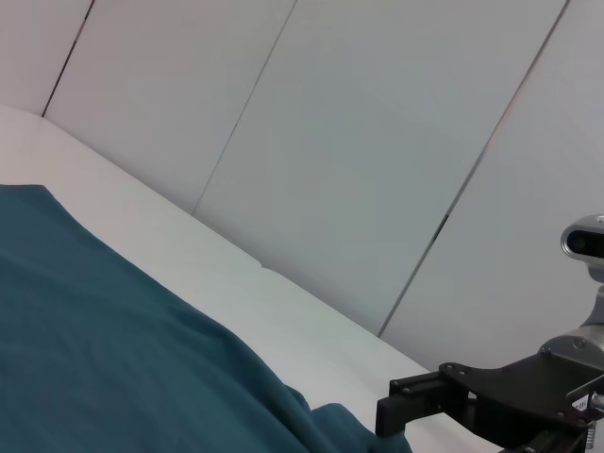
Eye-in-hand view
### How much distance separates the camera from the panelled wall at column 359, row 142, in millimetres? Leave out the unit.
884

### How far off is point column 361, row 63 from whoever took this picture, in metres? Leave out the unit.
0.89

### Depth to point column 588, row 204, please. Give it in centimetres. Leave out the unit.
75

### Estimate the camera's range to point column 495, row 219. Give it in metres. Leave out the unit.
0.80

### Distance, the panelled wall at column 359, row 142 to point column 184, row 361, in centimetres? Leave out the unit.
53

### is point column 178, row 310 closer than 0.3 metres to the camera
No.

